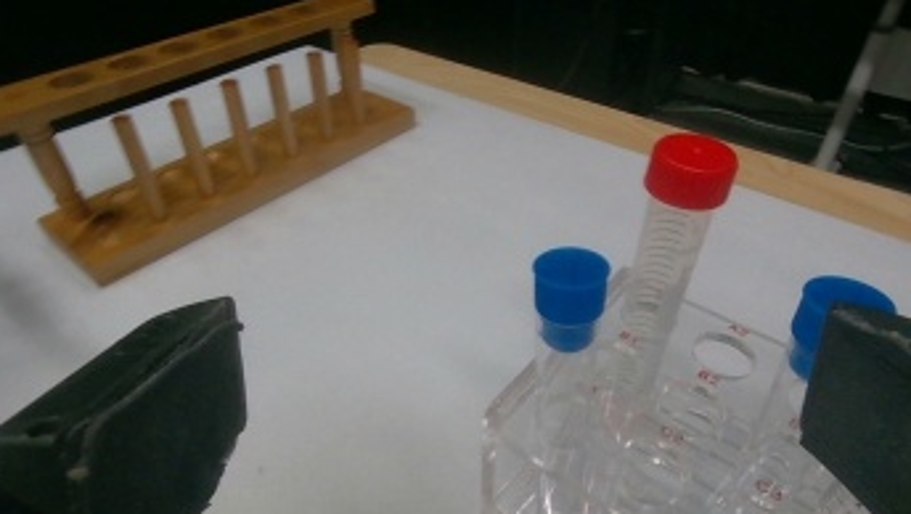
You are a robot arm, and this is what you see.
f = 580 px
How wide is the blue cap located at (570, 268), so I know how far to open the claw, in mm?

14 millimetres.

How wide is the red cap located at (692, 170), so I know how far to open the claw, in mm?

19 millimetres.

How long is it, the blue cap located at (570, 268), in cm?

2.3 centimetres.

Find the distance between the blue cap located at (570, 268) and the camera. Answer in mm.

124 millimetres.

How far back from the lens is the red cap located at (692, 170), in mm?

136 millimetres.

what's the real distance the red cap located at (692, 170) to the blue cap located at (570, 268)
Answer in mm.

41 millimetres.

